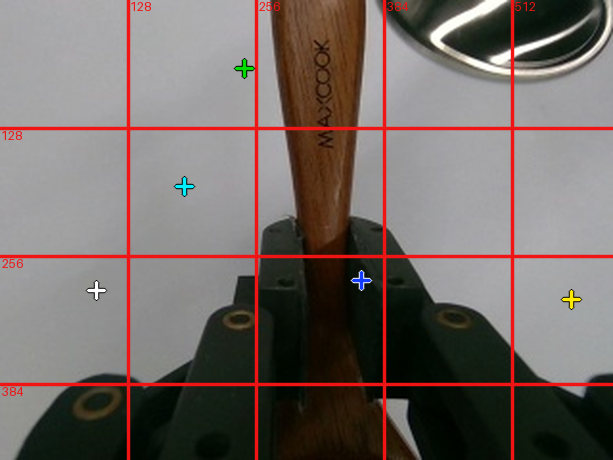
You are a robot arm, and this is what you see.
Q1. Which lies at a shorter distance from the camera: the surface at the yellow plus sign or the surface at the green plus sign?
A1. surface at the yellow plus sign

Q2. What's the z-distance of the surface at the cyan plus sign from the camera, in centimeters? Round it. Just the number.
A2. 20

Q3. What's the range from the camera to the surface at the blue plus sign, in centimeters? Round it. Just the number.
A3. 9

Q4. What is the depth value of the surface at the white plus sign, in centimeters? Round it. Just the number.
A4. 18

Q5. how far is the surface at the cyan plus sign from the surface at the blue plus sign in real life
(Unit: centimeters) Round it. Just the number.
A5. 14

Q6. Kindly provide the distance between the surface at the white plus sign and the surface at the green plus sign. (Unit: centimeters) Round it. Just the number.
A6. 14

